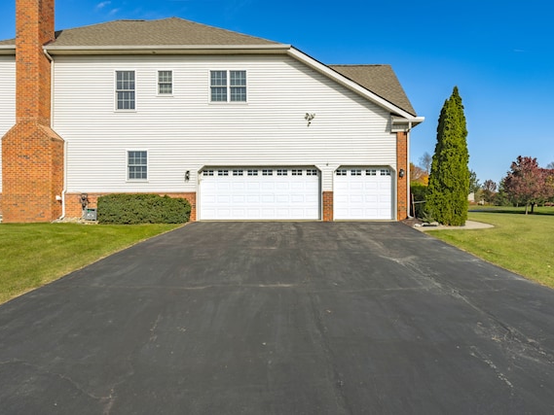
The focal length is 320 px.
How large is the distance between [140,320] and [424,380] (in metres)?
3.52

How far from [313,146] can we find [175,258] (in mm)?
9406

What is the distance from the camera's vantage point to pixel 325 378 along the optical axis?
300 centimetres

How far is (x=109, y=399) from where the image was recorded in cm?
276

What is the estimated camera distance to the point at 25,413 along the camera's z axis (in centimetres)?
264

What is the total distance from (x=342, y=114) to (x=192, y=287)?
12.0m

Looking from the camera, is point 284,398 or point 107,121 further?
point 107,121

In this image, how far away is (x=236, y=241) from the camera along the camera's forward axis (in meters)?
10.0

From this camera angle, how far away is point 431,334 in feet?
12.6

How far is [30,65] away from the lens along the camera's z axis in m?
14.5

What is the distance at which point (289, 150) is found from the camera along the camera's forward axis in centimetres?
1525

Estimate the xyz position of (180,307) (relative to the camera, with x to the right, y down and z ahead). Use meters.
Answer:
(-1.42, 1.49, 4.79)

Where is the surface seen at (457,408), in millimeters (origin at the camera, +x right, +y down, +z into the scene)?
(1482, 1655, 2555)

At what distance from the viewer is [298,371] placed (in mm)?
3111

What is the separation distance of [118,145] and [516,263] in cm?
1611

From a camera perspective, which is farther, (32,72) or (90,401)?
(32,72)

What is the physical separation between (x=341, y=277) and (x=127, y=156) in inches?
514

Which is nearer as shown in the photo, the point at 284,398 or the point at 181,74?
the point at 284,398

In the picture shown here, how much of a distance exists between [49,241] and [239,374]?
29.1ft

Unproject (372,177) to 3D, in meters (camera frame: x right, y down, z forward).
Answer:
(4.65, -1.47, 15.28)

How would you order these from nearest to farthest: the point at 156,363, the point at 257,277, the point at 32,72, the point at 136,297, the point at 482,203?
the point at 156,363 → the point at 136,297 → the point at 257,277 → the point at 32,72 → the point at 482,203

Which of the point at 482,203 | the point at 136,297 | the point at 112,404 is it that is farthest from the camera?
the point at 482,203

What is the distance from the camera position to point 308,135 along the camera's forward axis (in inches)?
598
